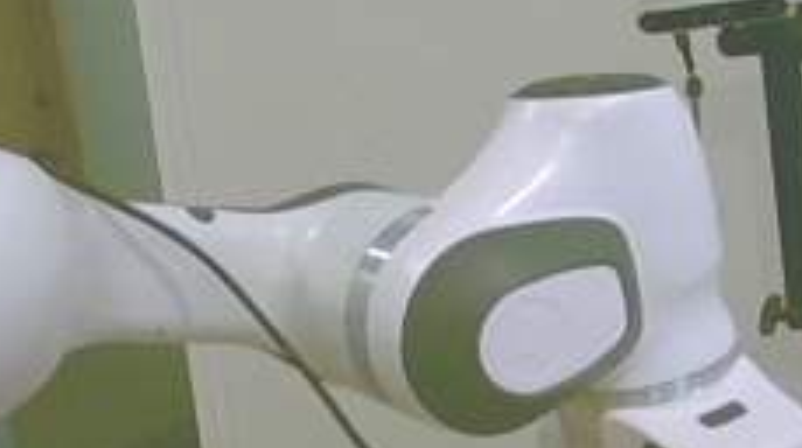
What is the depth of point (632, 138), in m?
0.563
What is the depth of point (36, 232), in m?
0.458
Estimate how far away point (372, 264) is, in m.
0.570
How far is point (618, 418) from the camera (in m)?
0.607
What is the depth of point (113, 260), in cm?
57.6
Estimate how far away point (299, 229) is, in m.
0.631
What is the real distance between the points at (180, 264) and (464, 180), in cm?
12.7
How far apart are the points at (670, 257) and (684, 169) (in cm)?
3.6
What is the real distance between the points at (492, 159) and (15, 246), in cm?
21.7
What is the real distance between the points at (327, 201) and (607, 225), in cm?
14.2
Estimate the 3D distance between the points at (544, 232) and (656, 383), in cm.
9.7
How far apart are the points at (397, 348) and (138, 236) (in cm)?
12.3
